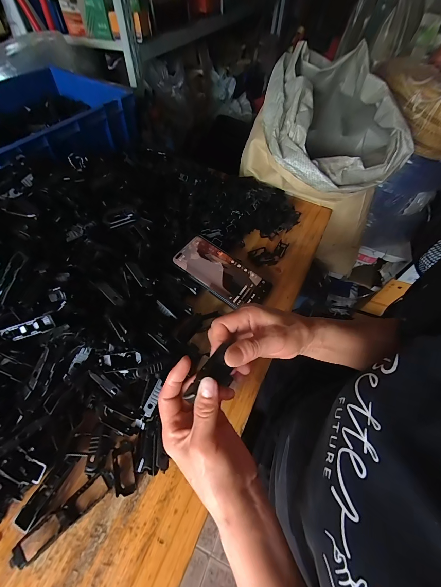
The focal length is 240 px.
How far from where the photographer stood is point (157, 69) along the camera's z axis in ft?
3.093

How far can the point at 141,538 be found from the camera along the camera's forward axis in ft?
0.791

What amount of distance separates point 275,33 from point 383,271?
1809 mm

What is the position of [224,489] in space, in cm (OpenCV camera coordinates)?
(0.3, 15.3, 19.0)

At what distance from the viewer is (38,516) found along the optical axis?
9.62 inches

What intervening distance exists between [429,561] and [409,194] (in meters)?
0.848

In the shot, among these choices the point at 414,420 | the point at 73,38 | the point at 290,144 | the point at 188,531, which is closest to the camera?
the point at 414,420

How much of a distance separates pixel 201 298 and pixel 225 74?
1583mm

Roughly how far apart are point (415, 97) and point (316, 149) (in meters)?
0.271

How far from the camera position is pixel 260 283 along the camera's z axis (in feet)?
1.333

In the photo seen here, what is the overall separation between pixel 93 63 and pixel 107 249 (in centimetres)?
125.0

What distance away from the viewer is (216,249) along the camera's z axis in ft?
1.394

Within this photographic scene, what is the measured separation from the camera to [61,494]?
0.842 feet

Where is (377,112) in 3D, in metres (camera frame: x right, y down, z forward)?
(0.325, -0.373, 0.503)

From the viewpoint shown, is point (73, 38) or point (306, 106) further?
point (73, 38)

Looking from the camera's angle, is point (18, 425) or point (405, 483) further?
point (18, 425)

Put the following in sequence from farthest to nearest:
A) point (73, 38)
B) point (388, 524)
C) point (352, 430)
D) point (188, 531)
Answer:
point (73, 38) → point (188, 531) → point (352, 430) → point (388, 524)

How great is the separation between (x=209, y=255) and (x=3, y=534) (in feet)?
1.315

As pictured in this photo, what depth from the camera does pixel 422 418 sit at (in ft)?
0.561

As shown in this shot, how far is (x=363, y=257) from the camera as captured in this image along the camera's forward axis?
35.88 inches

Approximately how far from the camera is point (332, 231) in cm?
62.2

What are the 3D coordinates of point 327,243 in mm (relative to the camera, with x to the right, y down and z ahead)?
(286, -135, 652)

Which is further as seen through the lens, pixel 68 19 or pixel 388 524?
pixel 68 19
